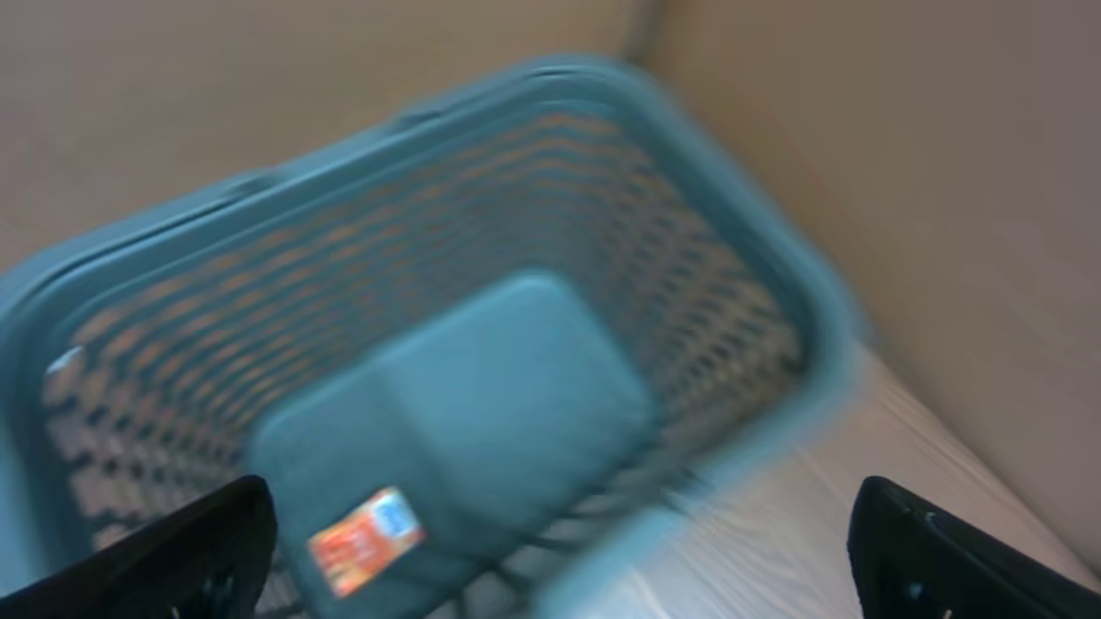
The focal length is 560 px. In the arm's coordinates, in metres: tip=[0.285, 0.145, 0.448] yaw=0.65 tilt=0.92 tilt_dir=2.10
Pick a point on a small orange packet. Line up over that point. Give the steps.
Small orange packet: pixel (362, 544)
Where the gripper would land: (473, 567)
Gap right in the picture ≈ -0.096 m
Gap up in the picture ≈ 0.017 m
Picture right, in the arm's axes = (cos(yaw), sin(yaw)) = (cos(0.65), sin(0.65)) = (0.796, 0.605)
Picture up, in the arm's axes = (-sin(yaw), cos(yaw)) = (-0.605, 0.796)
Move = gap right × picture right + gap up × picture up = -0.096 × (0.796, 0.605) + 0.017 × (-0.605, 0.796) = (-0.087, -0.045) m
Goal = tip + move = (0.285, 0.145) + (-0.087, -0.045) = (0.198, 0.100) m
Distance to move = √((-0.087)² + (-0.045)²) = 0.098 m
Lined up to begin with (within 0.02 m)? 0.098 ≥ 0.02, so no
